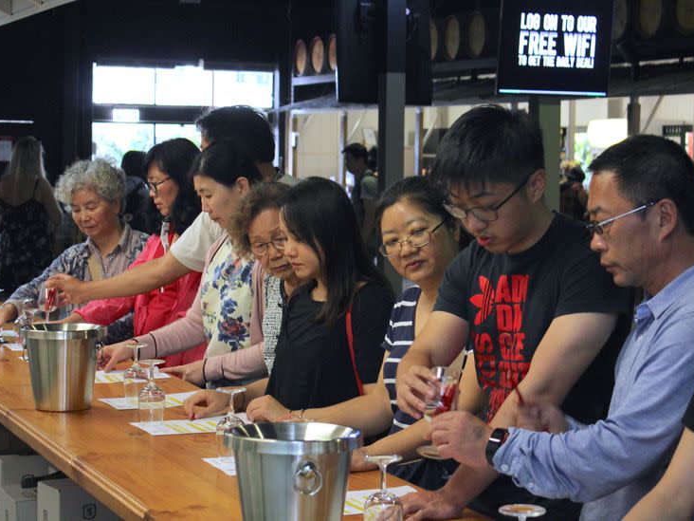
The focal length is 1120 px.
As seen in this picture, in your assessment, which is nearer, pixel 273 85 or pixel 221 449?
pixel 221 449

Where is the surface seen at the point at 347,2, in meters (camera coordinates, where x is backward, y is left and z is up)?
(-5.89, 0.00, 1.36)

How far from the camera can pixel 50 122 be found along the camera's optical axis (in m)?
15.6

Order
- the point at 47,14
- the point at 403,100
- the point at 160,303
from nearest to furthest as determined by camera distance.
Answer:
the point at 160,303, the point at 403,100, the point at 47,14

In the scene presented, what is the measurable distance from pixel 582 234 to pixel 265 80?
1500 centimetres

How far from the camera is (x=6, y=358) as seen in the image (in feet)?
15.9

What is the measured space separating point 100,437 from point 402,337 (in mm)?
914

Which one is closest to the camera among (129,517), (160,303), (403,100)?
(129,517)

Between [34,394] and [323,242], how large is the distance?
1.09m

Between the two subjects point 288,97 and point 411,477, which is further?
point 288,97

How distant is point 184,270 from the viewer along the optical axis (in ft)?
15.9

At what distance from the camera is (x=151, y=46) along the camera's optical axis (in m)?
16.2

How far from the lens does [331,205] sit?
340 cm

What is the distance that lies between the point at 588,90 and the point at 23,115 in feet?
33.3

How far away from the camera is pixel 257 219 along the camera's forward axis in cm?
374

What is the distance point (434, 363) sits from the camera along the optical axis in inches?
108

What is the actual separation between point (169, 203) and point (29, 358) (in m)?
1.63

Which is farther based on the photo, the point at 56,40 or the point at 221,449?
the point at 56,40

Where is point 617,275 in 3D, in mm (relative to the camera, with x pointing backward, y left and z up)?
(-2277, -551, -31)

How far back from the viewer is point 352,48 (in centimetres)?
602

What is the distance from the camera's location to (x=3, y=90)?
15.5m

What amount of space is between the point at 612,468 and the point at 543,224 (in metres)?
0.64

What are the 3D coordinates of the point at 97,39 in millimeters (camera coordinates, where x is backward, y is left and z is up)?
(-15878, 3541, 3131)
